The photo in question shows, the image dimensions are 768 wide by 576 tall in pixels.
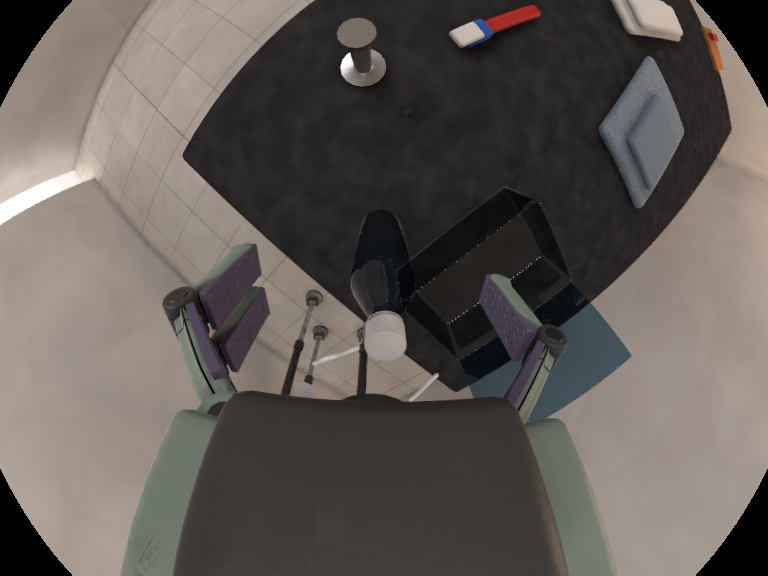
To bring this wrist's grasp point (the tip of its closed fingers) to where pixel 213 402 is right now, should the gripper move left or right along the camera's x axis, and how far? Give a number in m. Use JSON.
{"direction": "left", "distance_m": 0.031}

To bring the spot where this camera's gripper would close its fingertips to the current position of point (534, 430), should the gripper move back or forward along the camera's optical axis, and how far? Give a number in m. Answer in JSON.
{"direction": "back", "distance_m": 0.095}

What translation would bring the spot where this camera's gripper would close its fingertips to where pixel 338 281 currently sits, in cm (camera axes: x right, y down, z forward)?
(-8.1, -1.0, 34.9)

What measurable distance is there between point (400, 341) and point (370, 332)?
0.077 feet

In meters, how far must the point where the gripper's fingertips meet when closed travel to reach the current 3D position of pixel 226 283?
0.072

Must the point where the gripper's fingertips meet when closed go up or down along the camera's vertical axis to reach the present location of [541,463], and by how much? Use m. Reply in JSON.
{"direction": "down", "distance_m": 0.033}

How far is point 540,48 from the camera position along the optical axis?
0.242m

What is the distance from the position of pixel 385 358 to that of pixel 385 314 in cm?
3.5

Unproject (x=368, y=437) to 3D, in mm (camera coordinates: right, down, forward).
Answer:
(-1, 13, 19)

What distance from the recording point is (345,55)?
27.2cm

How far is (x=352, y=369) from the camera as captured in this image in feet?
5.630

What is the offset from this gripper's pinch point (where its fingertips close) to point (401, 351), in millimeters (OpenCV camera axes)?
(19, 51, 60)

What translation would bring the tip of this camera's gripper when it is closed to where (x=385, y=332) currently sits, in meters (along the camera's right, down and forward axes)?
(0.007, 0.034, 0.050)

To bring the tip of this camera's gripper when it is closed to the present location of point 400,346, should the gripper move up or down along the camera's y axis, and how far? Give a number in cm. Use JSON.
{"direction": "down", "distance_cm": 4.6}

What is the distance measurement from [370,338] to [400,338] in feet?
0.072

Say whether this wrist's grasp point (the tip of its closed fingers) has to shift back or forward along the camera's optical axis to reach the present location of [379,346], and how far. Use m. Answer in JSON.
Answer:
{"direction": "forward", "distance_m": 0.057}

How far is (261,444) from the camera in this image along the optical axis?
0.017 meters

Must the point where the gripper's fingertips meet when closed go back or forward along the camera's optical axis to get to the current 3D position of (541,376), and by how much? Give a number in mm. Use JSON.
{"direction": "back", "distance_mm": 59}

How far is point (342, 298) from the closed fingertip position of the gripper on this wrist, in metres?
0.378

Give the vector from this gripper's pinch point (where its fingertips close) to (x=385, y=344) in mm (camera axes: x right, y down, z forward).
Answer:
(7, 44, 56)
